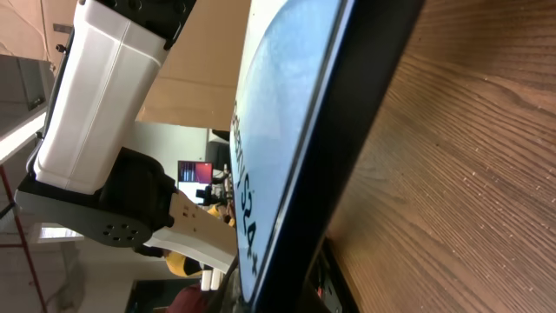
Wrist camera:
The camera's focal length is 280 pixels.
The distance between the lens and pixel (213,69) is 92.1 centimetres.
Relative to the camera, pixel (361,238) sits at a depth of 43.9 centimetres.
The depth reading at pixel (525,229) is 21.8 centimetres.
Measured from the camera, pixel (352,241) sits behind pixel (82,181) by 21.0 centimetres.
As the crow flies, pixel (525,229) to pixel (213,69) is 87.7 centimetres.
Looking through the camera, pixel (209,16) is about 85.4 centimetres away.
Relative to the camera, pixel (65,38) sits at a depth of 78.2 centimetres.
